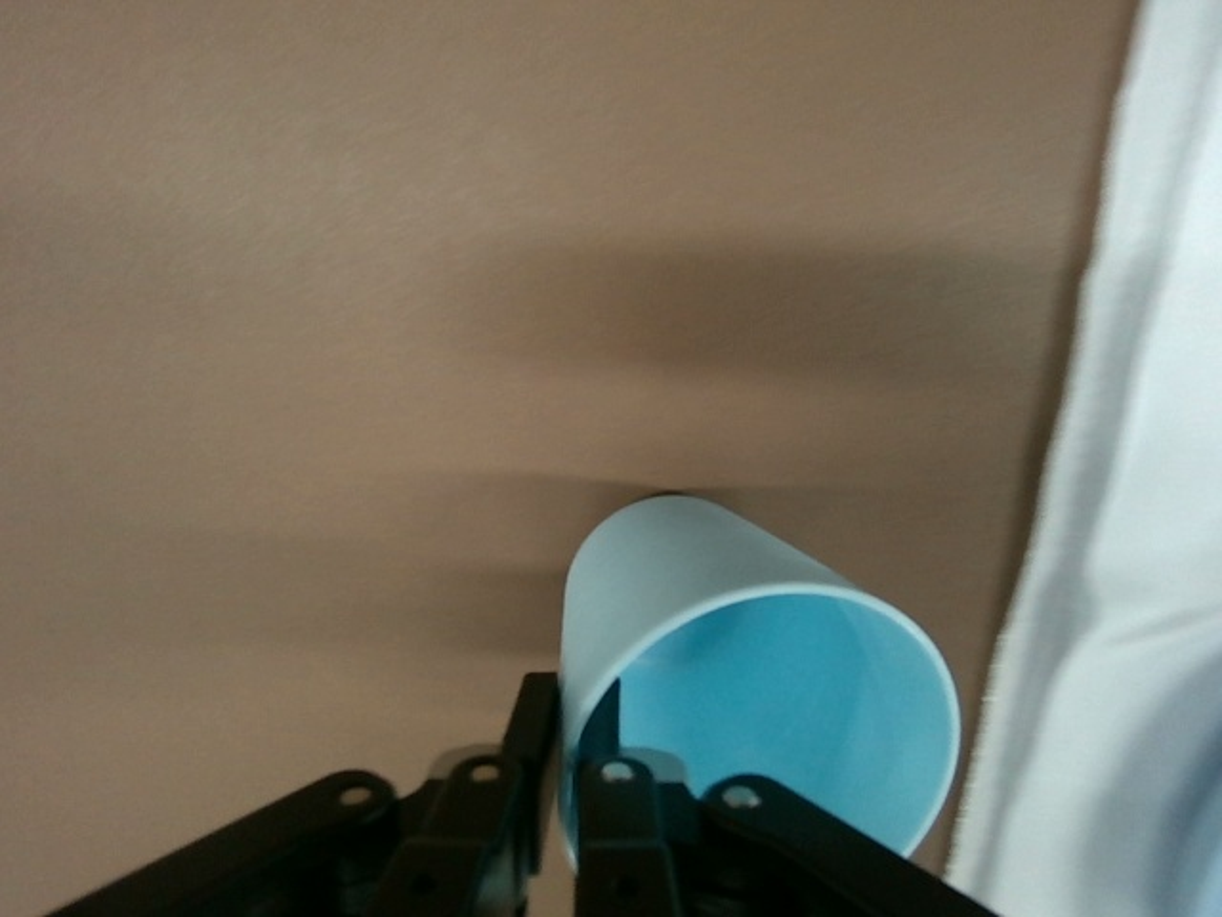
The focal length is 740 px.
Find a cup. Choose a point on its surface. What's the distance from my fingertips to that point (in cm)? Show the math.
Where the fingertips would meet: pixel (570, 746), depth ≈ 16.4 cm
Cup: pixel (753, 663), depth ≈ 21.0 cm
Forward = object depth - fingertip depth = 21.0 - 16.4 = 4.6 cm
Right of the fingertips ≈ 4.9 cm
Down from the fingertips ≈ -0.6 cm
Straight-line distance = √(forward² + right² + down²) = √(4.6² + 4.9² + (-0.6)²) = 6.7 cm
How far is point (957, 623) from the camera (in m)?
0.220
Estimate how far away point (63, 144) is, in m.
0.179
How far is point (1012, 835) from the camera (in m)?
0.239
